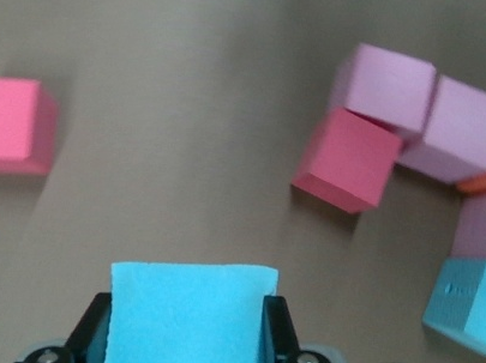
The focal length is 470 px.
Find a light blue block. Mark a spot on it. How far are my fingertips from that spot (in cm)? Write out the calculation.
Where the fingertips would meet: at (189, 334), depth: about 16.4 cm
Light blue block: at (181, 344), depth: about 13.9 cm
Forward = object depth - fingertip depth = 13.9 - 16.4 = -2.5 cm
Right of the fingertips: about -0.1 cm
Down from the fingertips: about -0.6 cm
Distance = sqrt(forward^2 + right^2 + down^2) = sqrt((-2.5)^2 + (-0.1)^2 + (-0.6)^2) = 2.6 cm
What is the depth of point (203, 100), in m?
0.418
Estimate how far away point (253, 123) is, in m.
0.418
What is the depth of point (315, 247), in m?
0.401
